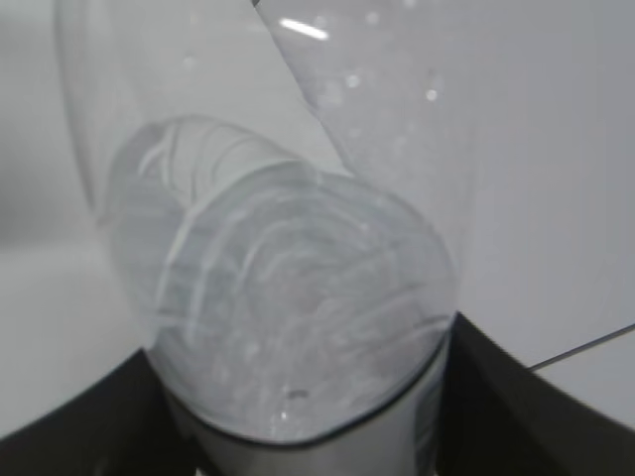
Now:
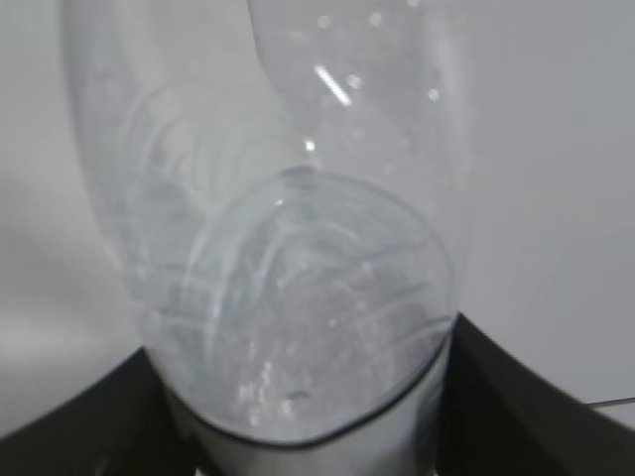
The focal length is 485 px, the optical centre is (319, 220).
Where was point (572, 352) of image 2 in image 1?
out of view
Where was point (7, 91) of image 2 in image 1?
[61, 164]
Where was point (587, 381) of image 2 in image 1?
out of view
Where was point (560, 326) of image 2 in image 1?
out of view
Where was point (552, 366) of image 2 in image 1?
out of view
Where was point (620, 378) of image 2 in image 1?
out of view
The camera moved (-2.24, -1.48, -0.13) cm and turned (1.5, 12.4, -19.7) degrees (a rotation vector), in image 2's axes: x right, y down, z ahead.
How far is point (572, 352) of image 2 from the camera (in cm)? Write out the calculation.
Match in image 1: out of view, so can't triangulate
Depth ≈ 32.4 cm
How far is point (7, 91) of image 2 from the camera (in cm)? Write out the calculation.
Match in image 1: (61, 164)
Lens distortion: small
Without the rotation = (61, 164) rotated by (-1.5, -12.4, 19.7) degrees = (-50, 54)
Disparity in x = -50 - 7 = -57 px
Pixels from centre = -50 - 319 = -369 px
Depth = (focal length × move right - pixels from centre × move ahead) / disparity = (485 × (-2.24) - (-369) × (-0.13)) / (-57) = (-1086.4 - 47.97) / (-57) = -1134.37 / (-57) = 19.9 cm
